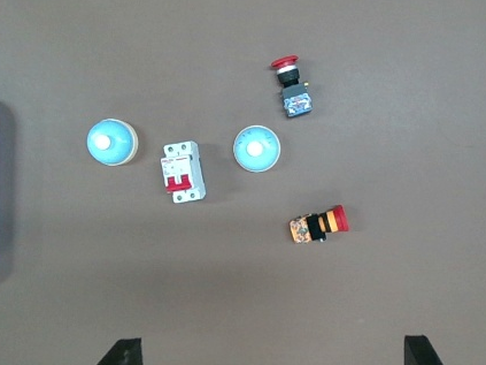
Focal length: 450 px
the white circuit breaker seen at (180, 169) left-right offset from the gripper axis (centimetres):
14 left
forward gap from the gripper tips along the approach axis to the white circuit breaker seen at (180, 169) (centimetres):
40
